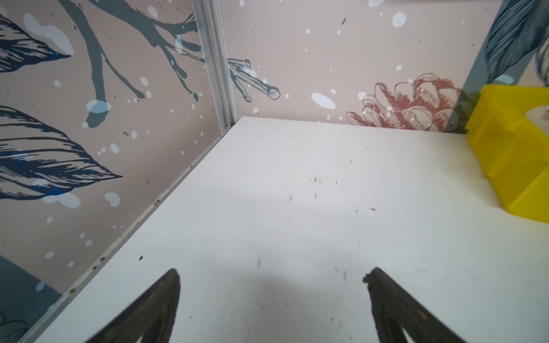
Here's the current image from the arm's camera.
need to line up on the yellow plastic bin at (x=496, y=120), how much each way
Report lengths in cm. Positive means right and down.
[+35.9, -1.1]

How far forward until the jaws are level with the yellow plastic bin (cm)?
24.5

